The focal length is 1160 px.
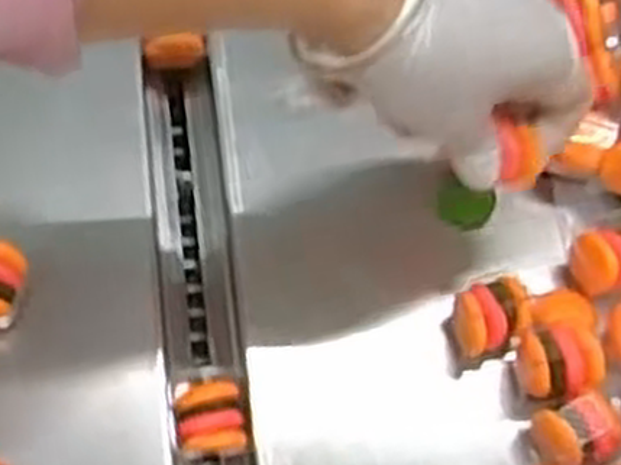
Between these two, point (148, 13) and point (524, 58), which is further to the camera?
point (524, 58)

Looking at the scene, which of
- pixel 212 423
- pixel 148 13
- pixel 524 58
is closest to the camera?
pixel 148 13

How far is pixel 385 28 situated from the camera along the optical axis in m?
0.41

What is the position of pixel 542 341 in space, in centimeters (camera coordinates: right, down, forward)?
(9.7, 4.6, 50.2)

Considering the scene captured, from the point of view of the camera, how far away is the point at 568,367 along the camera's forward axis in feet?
1.65

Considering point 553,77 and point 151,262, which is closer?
point 553,77

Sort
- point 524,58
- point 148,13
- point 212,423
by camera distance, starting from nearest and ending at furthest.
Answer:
point 148,13, point 524,58, point 212,423

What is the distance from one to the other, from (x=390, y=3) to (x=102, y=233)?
0.18 m

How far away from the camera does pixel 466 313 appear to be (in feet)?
1.67

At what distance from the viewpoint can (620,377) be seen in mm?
529

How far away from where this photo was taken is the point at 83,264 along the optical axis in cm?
52.1

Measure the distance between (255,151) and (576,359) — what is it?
0.17 m

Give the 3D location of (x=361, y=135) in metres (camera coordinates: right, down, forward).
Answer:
(0.024, -0.046, 0.566)

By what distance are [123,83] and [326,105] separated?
0.323 ft

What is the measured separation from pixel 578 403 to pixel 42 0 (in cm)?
28.5

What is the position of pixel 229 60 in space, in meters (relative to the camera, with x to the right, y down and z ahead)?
(-0.040, -0.083, 0.568)

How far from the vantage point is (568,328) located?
0.51 m

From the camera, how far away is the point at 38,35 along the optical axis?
365mm

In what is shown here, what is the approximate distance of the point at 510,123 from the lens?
0.49m

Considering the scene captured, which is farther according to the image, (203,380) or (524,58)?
(203,380)

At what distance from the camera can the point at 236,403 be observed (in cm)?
49.9

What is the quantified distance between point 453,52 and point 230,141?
157mm

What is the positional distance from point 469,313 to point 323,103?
132 millimetres
